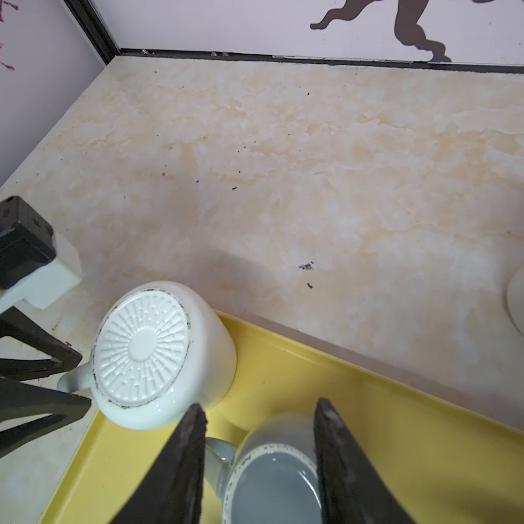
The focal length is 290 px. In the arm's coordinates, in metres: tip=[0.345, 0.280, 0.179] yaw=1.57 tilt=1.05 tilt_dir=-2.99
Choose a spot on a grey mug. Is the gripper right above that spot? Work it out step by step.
Grey mug: at (271, 480)
Spot straight below the gripper: (292, 431)
Error right in the picture: about -0.010 m
Error up in the picture: about -0.019 m
Picture right, in the arm's axes = (cos(yaw), sin(yaw)) = (cos(1.57), sin(1.57)) = (0.001, 1.000)
Picture up, in the arm's axes = (-sin(yaw), cos(yaw)) = (-1.000, 0.001)
Move = error right * picture right + error up * picture up = -0.010 * (0.001, 1.000) + (-0.019) * (-1.000, 0.001) = (0.019, -0.010) m
New position = tip + move = (0.345, 0.280) + (0.019, -0.010) = (0.364, 0.270) m
Length of the move = sqrt(0.019^2 + (-0.010)^2) = 0.021 m
Lined up (within 0.02 m)? 0.021 >= 0.02, so no
